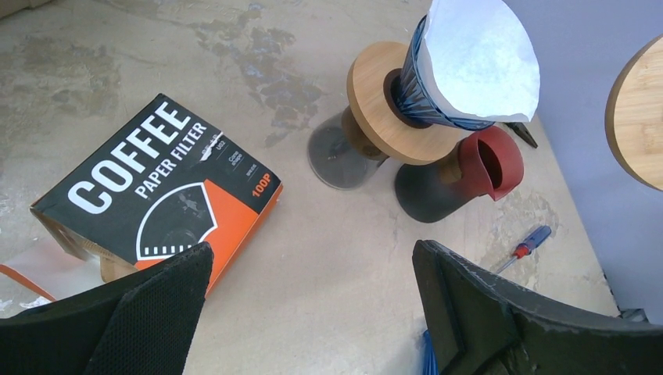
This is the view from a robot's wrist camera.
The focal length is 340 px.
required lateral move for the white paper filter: right
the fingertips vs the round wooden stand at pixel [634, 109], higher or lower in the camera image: lower
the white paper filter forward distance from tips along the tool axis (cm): 12.9
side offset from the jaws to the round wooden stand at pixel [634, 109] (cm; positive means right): +20.9
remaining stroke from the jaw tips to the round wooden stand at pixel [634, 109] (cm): 10.8
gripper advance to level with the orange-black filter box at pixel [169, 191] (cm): 9.8
